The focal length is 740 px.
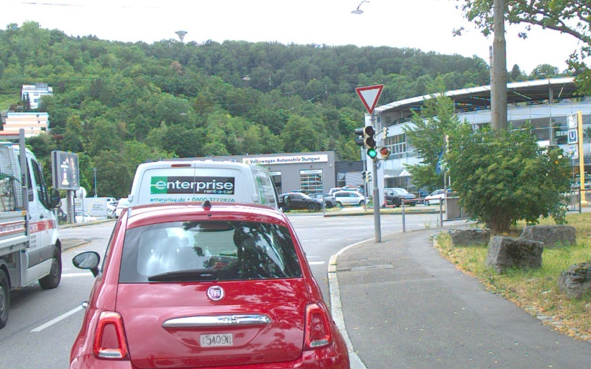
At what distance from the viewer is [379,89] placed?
19.7 m

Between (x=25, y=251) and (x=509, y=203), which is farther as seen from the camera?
(x=509, y=203)

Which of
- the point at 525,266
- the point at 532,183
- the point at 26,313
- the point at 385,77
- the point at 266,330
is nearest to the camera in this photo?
the point at 266,330

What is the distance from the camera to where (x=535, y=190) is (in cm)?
1728

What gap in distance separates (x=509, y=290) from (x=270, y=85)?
2768 centimetres

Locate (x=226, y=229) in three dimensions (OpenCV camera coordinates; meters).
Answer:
(-0.41, 0.26, 4.43)

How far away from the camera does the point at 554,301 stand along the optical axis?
28.5 ft

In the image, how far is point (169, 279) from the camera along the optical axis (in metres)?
4.06

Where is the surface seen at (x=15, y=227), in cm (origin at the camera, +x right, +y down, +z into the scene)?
(-357, 53, 952)

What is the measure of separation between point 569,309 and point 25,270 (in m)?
7.15

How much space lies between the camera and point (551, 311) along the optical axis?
27.4 feet

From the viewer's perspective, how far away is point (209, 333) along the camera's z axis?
3.98 m

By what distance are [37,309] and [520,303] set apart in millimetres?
6512

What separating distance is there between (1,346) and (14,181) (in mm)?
2866

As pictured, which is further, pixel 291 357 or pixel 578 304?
pixel 578 304

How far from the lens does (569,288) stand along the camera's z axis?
8.88 m

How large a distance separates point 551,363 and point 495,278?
458 centimetres

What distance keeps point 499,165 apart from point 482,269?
256 inches

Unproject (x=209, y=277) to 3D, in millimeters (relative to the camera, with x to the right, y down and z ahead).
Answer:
(-706, 725, 6068)

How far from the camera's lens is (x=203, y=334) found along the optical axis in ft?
13.0

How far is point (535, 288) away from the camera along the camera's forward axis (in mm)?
9687

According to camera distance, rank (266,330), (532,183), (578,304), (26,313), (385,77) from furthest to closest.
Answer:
1. (385,77)
2. (532,183)
3. (26,313)
4. (578,304)
5. (266,330)

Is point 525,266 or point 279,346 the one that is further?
point 525,266
